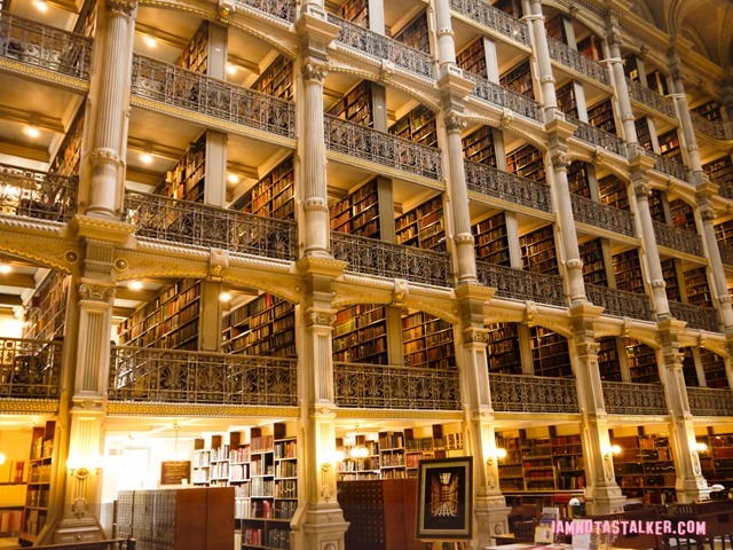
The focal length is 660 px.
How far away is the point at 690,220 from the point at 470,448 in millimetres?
11746

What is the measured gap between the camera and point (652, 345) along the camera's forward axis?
14.7 m

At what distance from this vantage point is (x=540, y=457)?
1339 centimetres

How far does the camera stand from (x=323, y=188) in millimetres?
9930

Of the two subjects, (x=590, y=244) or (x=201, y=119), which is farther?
(x=590, y=244)

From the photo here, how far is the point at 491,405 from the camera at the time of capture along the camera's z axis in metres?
11.1

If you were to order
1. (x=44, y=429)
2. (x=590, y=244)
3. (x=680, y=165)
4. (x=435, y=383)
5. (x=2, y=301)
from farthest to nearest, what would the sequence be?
1. (x=680, y=165)
2. (x=590, y=244)
3. (x=2, y=301)
4. (x=435, y=383)
5. (x=44, y=429)

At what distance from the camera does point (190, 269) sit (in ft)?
28.1

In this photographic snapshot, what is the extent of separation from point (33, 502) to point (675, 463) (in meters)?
12.3

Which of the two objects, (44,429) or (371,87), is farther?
(371,87)

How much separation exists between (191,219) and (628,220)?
35.7 ft

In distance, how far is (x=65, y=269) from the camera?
7.61 m

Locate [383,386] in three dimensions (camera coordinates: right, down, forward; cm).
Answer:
(25, 170, 1005)

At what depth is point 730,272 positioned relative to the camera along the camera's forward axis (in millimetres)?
18203

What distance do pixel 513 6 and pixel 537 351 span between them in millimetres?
7982

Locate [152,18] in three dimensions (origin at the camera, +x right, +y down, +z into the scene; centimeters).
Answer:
(-332, -398, 1023)

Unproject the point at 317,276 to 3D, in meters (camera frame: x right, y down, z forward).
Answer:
(-0.69, 0.02, 9.39)

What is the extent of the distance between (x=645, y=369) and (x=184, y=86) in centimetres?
1208

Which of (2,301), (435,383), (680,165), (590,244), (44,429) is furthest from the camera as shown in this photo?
(680,165)

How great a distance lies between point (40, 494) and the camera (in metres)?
7.56

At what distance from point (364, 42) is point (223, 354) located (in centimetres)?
629

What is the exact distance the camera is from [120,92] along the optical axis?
842 cm

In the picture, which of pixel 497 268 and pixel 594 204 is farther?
pixel 594 204
